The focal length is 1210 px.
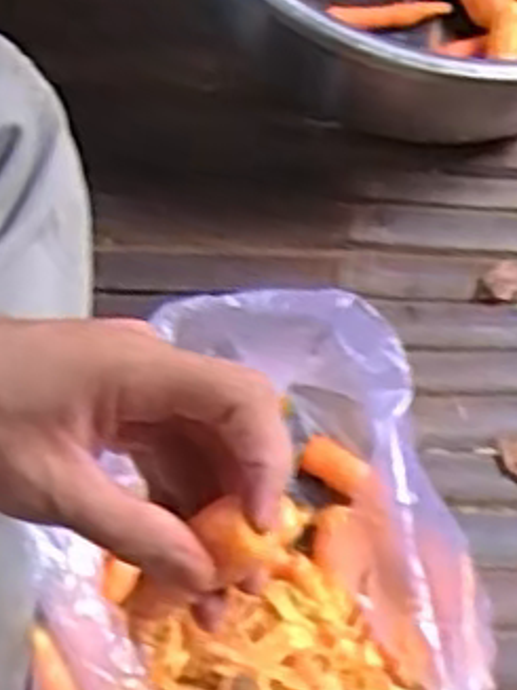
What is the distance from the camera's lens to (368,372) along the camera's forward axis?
471 millimetres

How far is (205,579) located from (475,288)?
33.5 centimetres

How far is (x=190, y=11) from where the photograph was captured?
0.713 meters

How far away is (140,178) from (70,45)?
96 millimetres

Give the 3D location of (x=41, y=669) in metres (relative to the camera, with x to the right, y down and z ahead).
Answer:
(-0.090, 0.135, 0.499)

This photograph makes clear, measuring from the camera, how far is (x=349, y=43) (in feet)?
1.853

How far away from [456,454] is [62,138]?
0.252 metres

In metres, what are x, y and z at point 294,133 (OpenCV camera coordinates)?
(0.020, -0.120, 0.690)

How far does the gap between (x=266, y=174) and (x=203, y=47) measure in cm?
9.0

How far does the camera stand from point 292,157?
0.685m

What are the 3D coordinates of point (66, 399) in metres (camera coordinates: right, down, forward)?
(-0.059, 0.017, 0.371)

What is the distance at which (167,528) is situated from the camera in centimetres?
36.6

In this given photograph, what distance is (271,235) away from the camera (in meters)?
0.655

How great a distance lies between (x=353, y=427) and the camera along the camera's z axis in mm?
602

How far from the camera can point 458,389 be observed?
635 millimetres

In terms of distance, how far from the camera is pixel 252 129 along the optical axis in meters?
0.693
